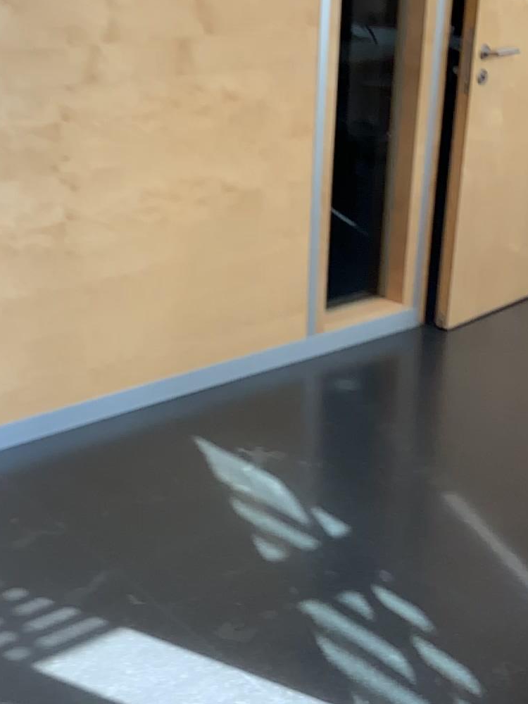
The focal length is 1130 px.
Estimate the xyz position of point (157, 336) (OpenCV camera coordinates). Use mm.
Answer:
(-354, -50, 3741)

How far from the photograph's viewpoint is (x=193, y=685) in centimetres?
240

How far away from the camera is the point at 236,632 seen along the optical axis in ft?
8.45

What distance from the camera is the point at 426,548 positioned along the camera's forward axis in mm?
2948

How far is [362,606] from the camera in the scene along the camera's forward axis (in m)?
2.69

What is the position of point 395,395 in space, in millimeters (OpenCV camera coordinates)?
(441, 146, 3852)

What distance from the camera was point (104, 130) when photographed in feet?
11.0

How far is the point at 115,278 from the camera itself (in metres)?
3.55

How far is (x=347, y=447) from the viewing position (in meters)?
3.47

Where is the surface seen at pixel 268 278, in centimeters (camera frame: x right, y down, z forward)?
(1, -26, 399)

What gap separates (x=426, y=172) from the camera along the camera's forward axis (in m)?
4.24

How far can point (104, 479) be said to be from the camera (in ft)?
10.6

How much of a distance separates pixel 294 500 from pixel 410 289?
58.7 inches
